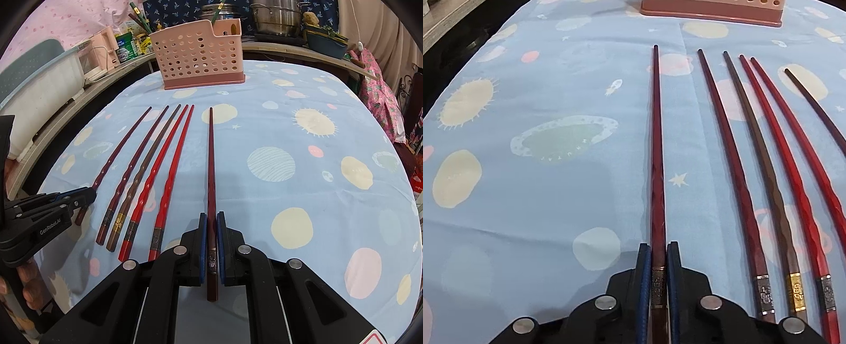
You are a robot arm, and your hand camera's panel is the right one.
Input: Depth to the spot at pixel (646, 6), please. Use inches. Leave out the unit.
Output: 11.1
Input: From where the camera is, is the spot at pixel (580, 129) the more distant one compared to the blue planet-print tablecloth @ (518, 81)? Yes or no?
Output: No.
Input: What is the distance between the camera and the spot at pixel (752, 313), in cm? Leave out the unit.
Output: 10.6
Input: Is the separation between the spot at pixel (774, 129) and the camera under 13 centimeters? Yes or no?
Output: No.
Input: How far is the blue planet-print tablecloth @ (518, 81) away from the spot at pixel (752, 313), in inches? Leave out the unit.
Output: 9.8
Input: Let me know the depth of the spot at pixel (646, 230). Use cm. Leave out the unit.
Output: 13.5
